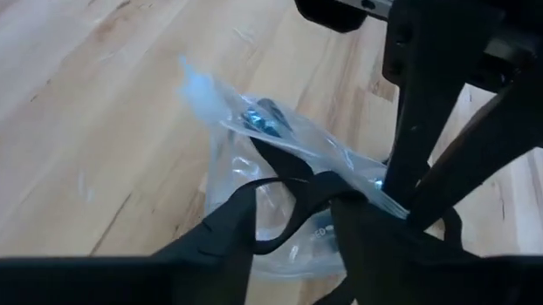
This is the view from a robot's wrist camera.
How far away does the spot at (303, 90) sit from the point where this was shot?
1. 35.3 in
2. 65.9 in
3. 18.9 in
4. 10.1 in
4.
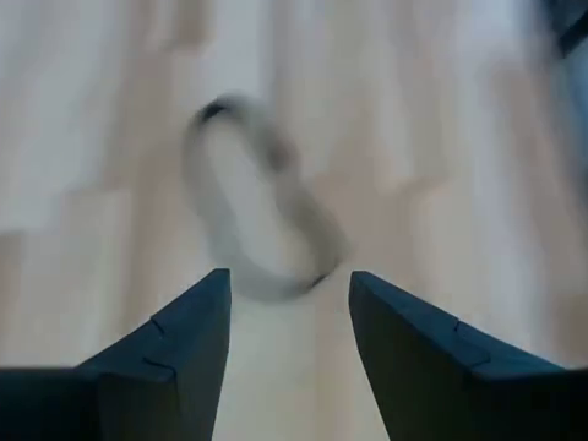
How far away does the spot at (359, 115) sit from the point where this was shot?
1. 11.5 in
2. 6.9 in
1.
